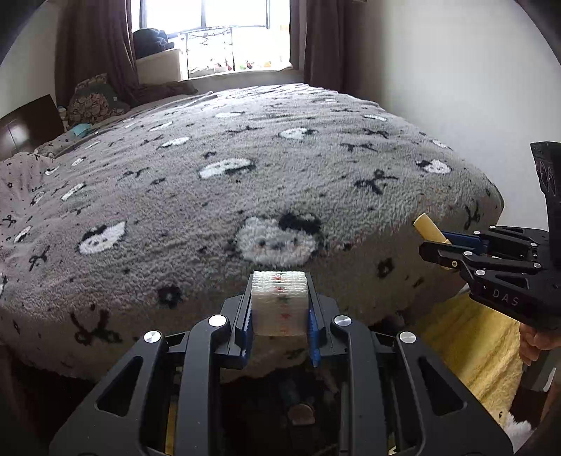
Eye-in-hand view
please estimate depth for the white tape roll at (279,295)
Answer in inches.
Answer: 3.5 in
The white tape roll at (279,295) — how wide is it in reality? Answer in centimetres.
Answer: 2.5 cm
